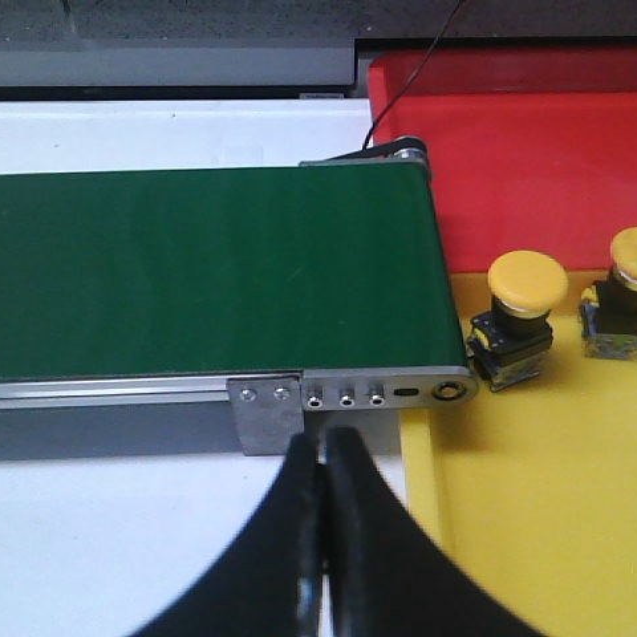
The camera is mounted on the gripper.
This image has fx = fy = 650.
Quick one: is the red tray at (x=563, y=146) farther from the lens than the yellow button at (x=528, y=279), or closer?
[A] farther [B] closer
Answer: A
At a 8 cm opening, is the yellow button narrow enough for the gripper fingers?
[A] No [B] Yes
Answer: B
To get to the yellow tray at (x=587, y=487), which way along the depth axis does the red tray at (x=563, y=146) move, closer to the camera or farther from it?
[A] closer [B] farther
Answer: A
With respect to the picture, does the yellow button head down or up to reach the yellow tray at (x=587, y=487)?
[A] up [B] down
Answer: B
Which way does the red tray at (x=563, y=146) have to go in the picture to reach the yellow tray at (x=587, y=487)? Up or down?
[A] up [B] down
Answer: B
